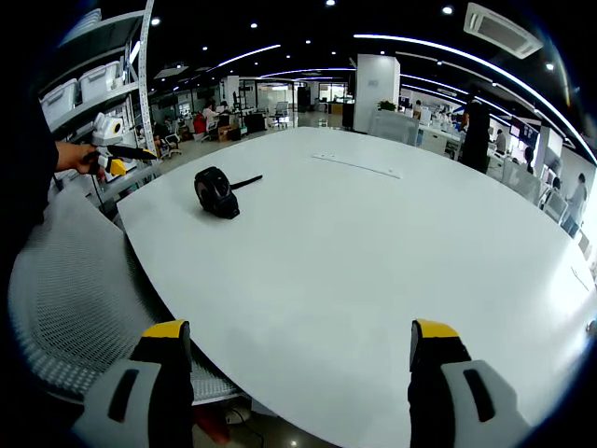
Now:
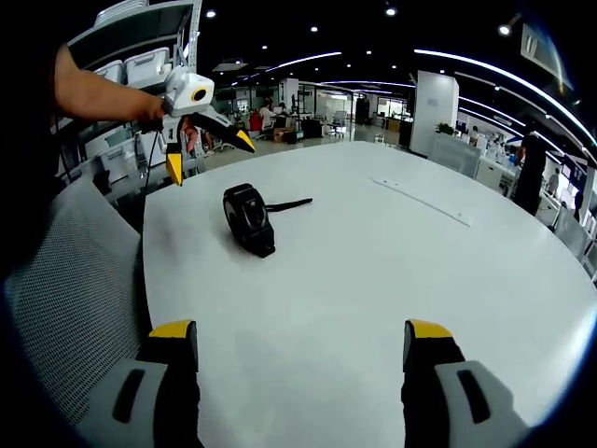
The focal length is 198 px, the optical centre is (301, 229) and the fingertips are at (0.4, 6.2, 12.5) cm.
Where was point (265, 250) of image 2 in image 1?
[232, 213]
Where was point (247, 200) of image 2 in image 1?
[215, 177]
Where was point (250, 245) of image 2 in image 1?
[220, 210]
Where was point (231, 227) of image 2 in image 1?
[202, 202]
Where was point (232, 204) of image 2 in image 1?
[204, 183]
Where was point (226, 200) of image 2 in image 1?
[197, 181]
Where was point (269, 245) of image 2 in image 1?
[234, 208]
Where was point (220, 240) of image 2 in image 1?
[193, 214]
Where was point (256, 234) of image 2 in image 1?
[223, 202]
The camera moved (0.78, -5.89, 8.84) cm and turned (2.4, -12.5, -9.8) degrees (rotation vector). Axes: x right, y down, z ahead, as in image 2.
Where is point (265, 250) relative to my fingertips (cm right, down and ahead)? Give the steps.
Same point in image 1: (232, 213)
Lens distortion: too large to triangulate
Depth by eye ≈ 27.4 cm
Right of the camera = (x − centre x) × depth ÷ focal length = (265 − 301) × 27.4 ÷ 198 = -5.0 cm
Down from the camera = (y − centre y) × depth ÷ focal length = (250 − 229) × 27.4 ÷ 198 = 2.9 cm
Offset = (right, down, depth) − fingertips = (-5.0, 2.9, 27.4) − (0.4, 6.2, 12.5) = (-5.4, -3.3, 14.9) cm
Between the fingers? no
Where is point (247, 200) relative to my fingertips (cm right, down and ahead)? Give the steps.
Same point in image 1: (215, 177)
Lens distortion: too large to triangulate
Depth by eye ≈ 25.6 cm
Right of the camera ≈ -7.3 cm
Down from the camera ≈ -4.0 cm
Offset = (right, down, depth) − fingertips = (-7.3, -4.0, 25.6) − (0.4, 6.2, 12.5) = (-7.7, -10.2, 13.1) cm
Between the fingers? no
